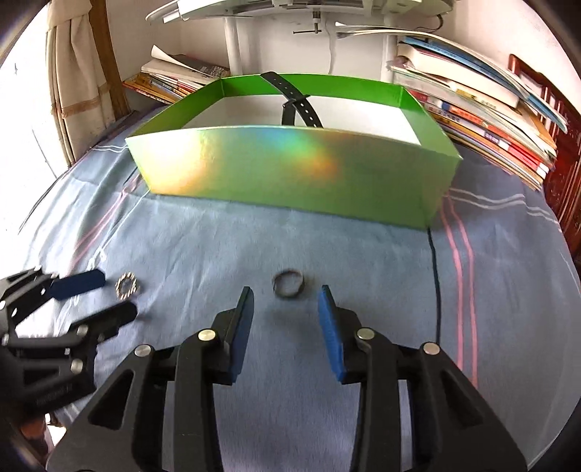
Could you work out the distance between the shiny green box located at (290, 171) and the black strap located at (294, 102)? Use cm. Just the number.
6.0

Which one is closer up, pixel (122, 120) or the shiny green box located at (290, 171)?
shiny green box located at (290, 171)

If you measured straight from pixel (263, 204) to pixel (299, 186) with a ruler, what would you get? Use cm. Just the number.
4.1

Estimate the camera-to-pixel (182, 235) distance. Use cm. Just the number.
17.1

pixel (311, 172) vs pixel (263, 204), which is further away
pixel (263, 204)

